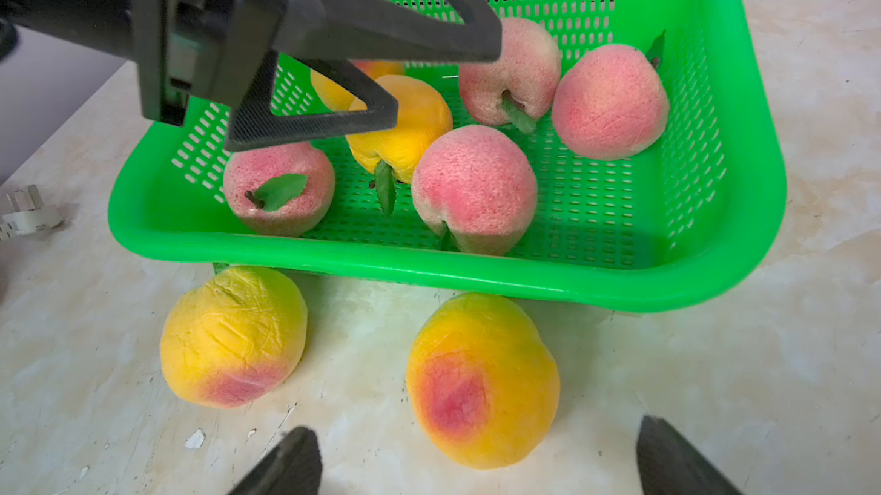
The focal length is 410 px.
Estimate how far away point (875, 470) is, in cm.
18.8
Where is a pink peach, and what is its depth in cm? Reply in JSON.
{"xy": [476, 186], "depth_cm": 23.5}
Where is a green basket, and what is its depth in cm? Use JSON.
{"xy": [654, 229], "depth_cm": 26.9}
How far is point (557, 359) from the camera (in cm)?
24.4
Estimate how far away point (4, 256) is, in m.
0.40
